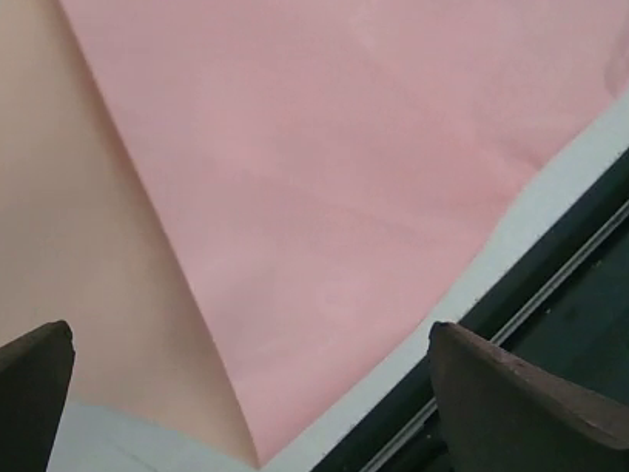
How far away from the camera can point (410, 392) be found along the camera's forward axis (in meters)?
0.366

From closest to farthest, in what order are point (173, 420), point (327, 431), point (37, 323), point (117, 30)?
point (117, 30), point (37, 323), point (173, 420), point (327, 431)

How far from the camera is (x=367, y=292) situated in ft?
1.125

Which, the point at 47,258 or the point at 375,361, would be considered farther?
the point at 375,361

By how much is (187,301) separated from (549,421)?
9.91 inches

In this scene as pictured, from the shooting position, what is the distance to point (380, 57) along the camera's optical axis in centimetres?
31.4

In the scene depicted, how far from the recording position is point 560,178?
0.356 m

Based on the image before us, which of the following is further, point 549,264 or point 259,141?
point 549,264

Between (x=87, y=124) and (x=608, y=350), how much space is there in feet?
1.091

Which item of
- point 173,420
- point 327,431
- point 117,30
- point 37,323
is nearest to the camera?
point 117,30

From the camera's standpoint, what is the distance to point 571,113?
33.9 cm

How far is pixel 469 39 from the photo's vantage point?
1.055 ft

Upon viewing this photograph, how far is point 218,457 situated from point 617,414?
292 millimetres

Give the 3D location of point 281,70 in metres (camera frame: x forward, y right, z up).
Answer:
(0.304, -0.017, 0.082)

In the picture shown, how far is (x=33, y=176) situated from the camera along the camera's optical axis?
0.944 feet

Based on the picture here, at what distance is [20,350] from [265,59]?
21.9cm

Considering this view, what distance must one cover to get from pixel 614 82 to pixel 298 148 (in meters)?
0.171

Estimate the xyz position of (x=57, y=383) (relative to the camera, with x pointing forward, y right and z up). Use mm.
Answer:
(132, -59, -34)

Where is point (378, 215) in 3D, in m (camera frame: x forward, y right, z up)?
(0.334, 0.034, 0.011)

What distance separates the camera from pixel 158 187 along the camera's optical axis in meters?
0.303

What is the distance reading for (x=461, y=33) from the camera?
12.59 inches

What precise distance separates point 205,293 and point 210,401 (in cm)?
6.5

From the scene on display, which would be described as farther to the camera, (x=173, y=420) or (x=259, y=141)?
(x=173, y=420)
